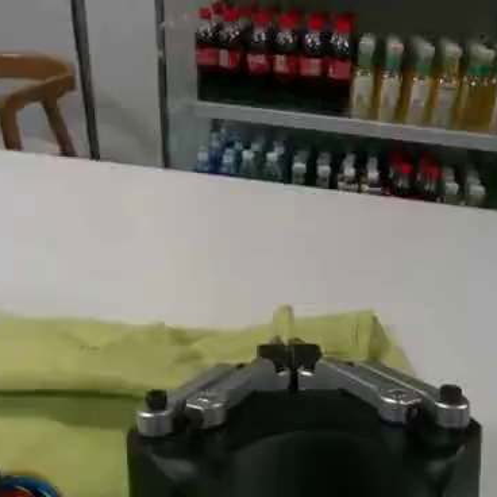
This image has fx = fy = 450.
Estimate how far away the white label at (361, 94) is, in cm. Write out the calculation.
True size ≈ 10.8 cm
Edge pixels: (358, 118), (364, 75)
Apparent size = √((364 − 358)² + (118 − 75)²) = 43 px
Distance = focal length × true size / apparent size = 450 × 10.8 / 43 = 113.0 cm
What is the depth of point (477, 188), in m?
1.247
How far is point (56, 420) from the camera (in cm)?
23.8
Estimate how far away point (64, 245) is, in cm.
39.9
